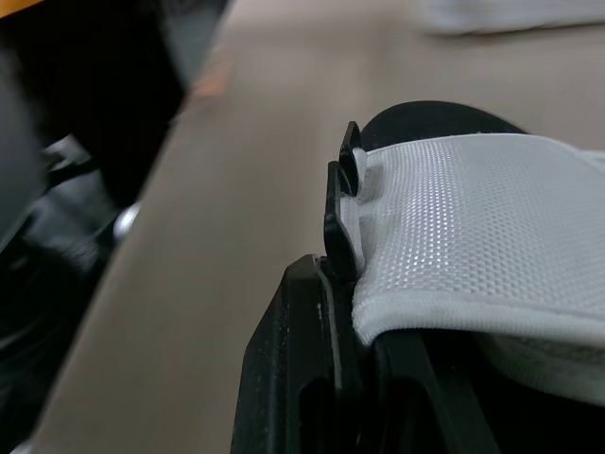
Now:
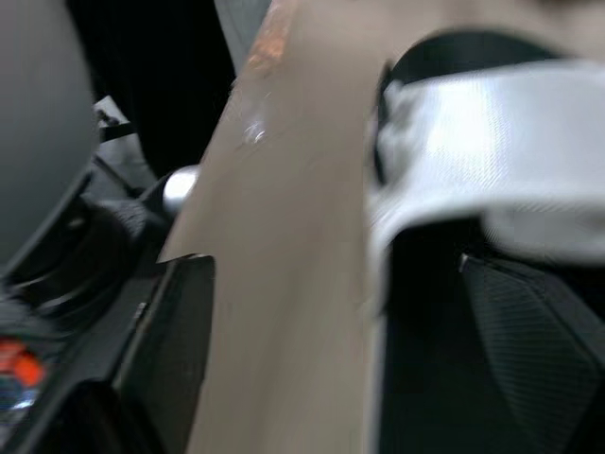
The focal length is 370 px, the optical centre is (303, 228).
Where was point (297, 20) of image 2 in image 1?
[238, 64]
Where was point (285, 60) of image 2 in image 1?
[225, 103]
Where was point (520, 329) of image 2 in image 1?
on the gripper
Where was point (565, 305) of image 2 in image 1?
on the gripper
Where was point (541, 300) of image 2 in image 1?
on the gripper
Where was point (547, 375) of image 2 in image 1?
on the gripper
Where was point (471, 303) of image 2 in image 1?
on the gripper
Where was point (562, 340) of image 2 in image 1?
on the gripper
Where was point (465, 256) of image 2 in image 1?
on the gripper
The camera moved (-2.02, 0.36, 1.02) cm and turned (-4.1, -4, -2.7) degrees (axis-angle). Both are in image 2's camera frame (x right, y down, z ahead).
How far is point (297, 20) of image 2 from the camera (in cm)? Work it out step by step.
Same point in image 1: (238, 64)
Lens distortion: small
Without the rotation = (238, 64) rotated by (4.1, 4, 2.7) degrees = (271, 31)
Shift in x = 271 − 297 = -26 px
Pixels from centre = 271 − 303 = -32 px
Depth = (focal length × move right − pixels from centre × move ahead) ÷ shift = (370 × (-2.02) − (-32) × 1.02) ÷ (-26) = (-747.4 − (-32.64)) ÷ (-26) = -714.76 ÷ (-26) = 27.5 cm
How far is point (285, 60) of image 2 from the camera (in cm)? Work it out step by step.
Same point in image 1: (225, 103)
Lens distortion: small
Without the rotation = (225, 103) rotated by (4.1, 4, 2.7) degrees = (257, 71)
Shift in x = 257 − 285 = -28 px
Pixels from centre = 257 − 303 = -46 px
Depth = (focal length × move right − pixels from centre × move ahead) ÷ shift = (370 × (-2.02) − (-46) × 1.02) ÷ (-28) = (-747.4 − (-46.92)) ÷ (-28) = -700.48 ÷ (-28) = 25.0 cm
